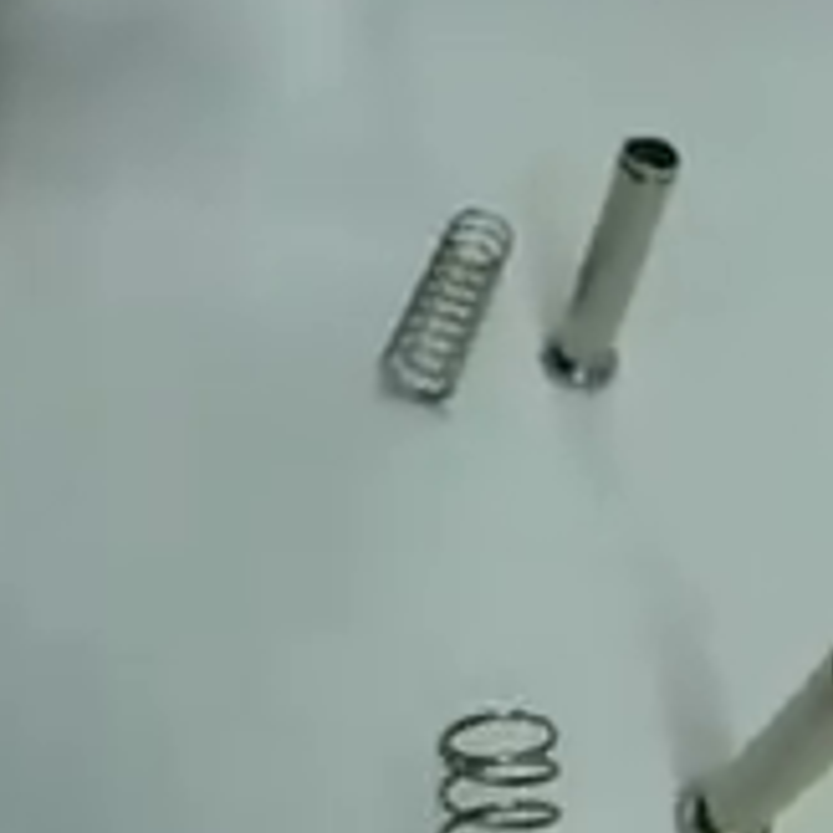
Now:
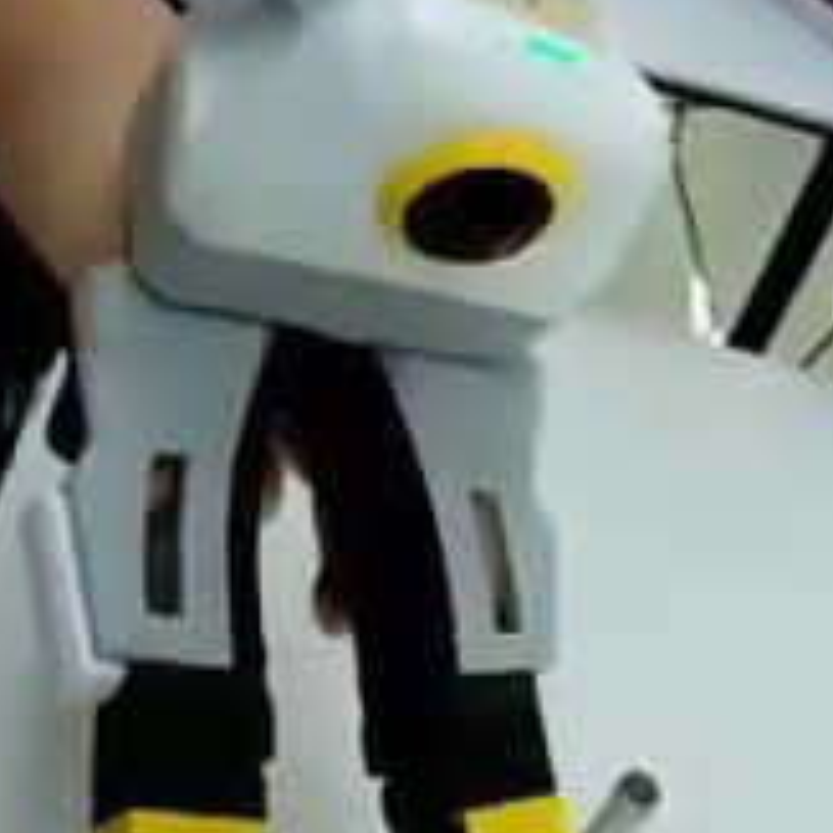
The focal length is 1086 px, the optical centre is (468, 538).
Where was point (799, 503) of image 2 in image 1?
[817, 10]
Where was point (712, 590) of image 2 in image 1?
[730, 71]
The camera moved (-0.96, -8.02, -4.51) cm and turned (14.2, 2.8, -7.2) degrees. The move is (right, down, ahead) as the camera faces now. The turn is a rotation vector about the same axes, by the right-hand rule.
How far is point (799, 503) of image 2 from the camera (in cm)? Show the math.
Match in image 1: (817, 10)
Lens distortion: too large to triangulate
Depth by eye: about 48.9 cm
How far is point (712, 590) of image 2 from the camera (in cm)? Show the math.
Match in image 1: (730, 71)
Lens distortion: too large to triangulate
Depth by eye: about 41.8 cm
